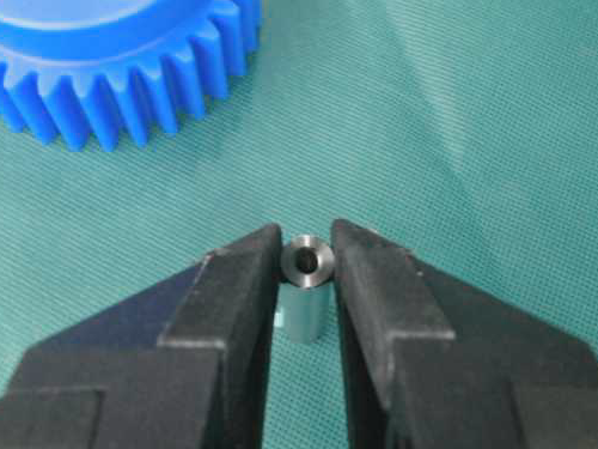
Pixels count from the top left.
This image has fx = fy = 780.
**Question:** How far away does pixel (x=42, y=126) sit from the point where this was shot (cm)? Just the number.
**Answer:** 20.0

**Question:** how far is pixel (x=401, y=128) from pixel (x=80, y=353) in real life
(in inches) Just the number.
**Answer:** 6.1

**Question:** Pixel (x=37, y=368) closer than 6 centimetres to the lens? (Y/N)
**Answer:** N

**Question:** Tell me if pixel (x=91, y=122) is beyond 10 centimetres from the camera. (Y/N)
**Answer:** Y

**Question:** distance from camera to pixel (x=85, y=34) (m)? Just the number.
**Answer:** 0.176

